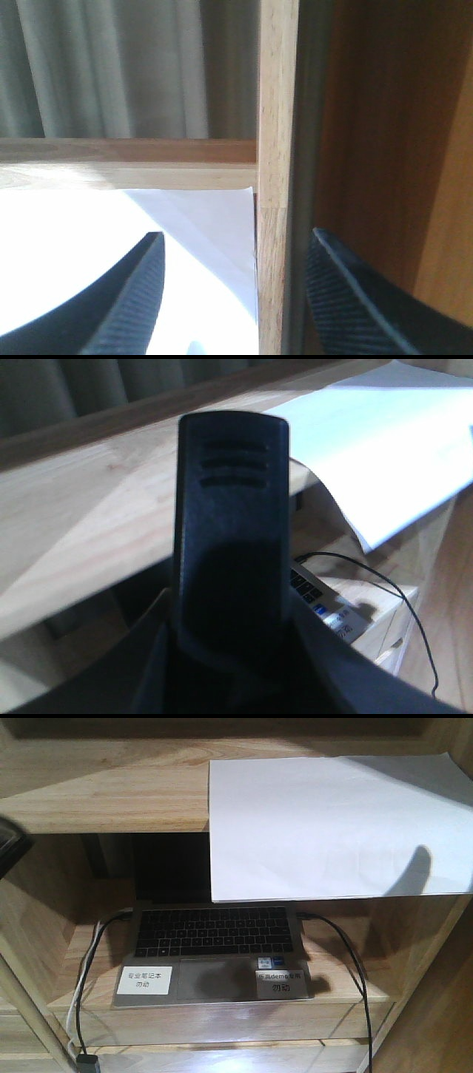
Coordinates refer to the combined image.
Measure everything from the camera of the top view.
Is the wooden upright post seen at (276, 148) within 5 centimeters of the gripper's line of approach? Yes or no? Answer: yes
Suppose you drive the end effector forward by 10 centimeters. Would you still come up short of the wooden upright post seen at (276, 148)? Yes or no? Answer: no
